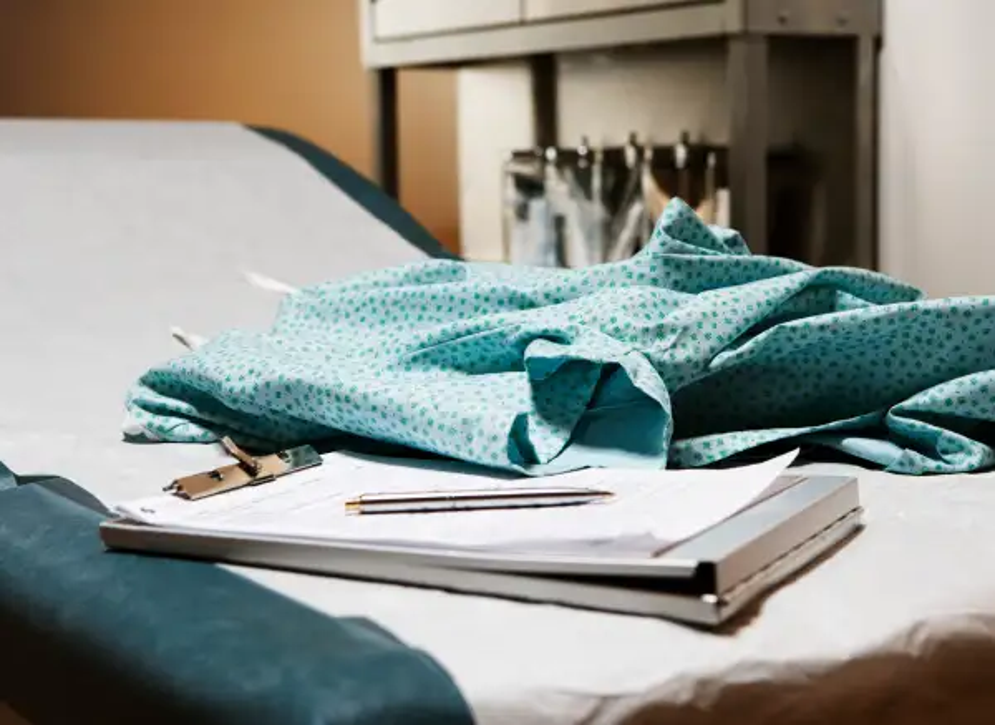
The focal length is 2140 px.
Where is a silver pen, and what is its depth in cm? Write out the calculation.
Location: (475, 498)
Endpoints: (345, 505), (611, 495)
Size in the image = √((611 - 345)² + (505 - 495)²) = 266 px
Physical size ≈ 13.5 cm
Distance = focal length · physical size / size in the image = 2140 · 13.5 / 266 = 108.6 cm
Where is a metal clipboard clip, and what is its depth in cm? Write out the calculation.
Location: (244, 471)
Endpoints: (165, 490), (319, 453)
Size in the image = √((319 - 165)² + (490 - 453)²) = 158 px
Physical size ≈ 8.8 cm
Distance = focal length · physical size / size in the image = 2140 · 8.8 / 158 = 119.2 cm
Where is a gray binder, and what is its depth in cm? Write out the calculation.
Location: (572, 581)
Endpoints: (115, 548), (858, 528)
Size in the image = √((858 - 115)² + (548 - 528)²) = 743 px
Physical size ≈ 35.4 cm
Distance = focal length · physical size / size in the image = 2140 · 35.4 / 743 = 102.0 cm
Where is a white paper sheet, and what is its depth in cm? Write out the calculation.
Location: (476, 531)
Endpoints: (118, 511), (790, 462)
Size in the image = √((790 - 118)² + (511 - 462)²) = 674 px
Physical size ≈ 34.3 cm
Distance = focal length · physical size / size in the image = 2140 · 34.3 / 674 = 108.9 cm
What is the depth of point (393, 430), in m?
1.257
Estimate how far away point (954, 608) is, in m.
1.024
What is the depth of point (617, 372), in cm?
124.8
